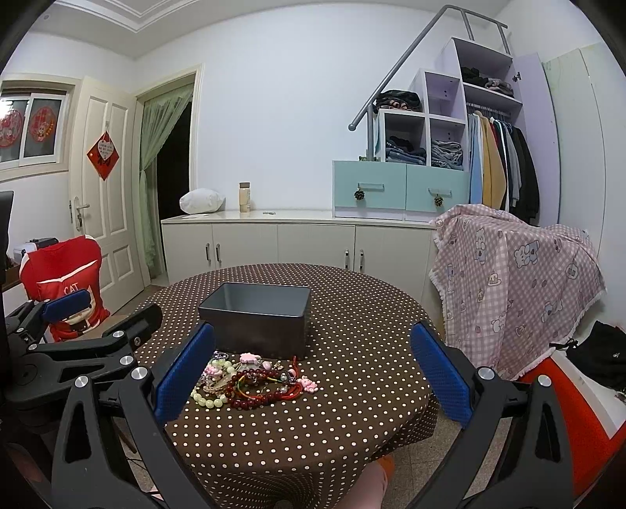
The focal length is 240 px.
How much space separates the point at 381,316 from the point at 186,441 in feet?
1.135

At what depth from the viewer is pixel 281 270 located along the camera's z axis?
625mm

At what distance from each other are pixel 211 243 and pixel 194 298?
0.858 metres

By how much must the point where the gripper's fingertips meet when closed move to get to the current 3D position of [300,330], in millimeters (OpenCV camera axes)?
(-16, 52, 148)

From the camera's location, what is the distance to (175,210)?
221.9cm

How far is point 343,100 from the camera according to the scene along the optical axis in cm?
134.3

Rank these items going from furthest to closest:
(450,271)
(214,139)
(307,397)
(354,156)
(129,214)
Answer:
(129,214) > (214,139) > (354,156) > (450,271) > (307,397)

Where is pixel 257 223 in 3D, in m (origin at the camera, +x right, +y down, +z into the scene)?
(-0.272, -0.156, 1.171)

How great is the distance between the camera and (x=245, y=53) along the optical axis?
1.324m

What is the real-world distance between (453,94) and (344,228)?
1081mm

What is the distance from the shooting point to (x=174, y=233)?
125.6 centimetres

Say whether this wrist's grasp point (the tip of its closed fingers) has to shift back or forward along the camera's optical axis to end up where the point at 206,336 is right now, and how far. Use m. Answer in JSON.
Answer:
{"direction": "back", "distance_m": 0.029}

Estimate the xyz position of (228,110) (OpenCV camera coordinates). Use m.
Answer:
(-0.618, -1.068, 1.473)

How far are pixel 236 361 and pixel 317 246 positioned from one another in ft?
2.946

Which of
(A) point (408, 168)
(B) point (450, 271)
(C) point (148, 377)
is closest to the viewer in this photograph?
(C) point (148, 377)

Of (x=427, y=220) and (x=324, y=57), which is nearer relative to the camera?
(x=427, y=220)

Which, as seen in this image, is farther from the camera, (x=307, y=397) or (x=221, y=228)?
(x=221, y=228)

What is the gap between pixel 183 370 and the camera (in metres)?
0.075

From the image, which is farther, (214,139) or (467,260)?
(214,139)

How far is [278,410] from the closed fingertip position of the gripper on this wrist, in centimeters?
15.2

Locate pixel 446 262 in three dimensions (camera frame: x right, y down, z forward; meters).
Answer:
(0.626, 0.033, 1.012)

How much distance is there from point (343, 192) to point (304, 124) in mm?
643

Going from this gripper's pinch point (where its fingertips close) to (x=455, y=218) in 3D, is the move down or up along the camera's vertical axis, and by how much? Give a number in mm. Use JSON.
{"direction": "up", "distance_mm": 207}

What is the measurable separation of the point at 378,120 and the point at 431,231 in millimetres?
632

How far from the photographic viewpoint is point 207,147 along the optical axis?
1575 mm

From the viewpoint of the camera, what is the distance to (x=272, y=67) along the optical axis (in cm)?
133.8

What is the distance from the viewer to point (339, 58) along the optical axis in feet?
4.109
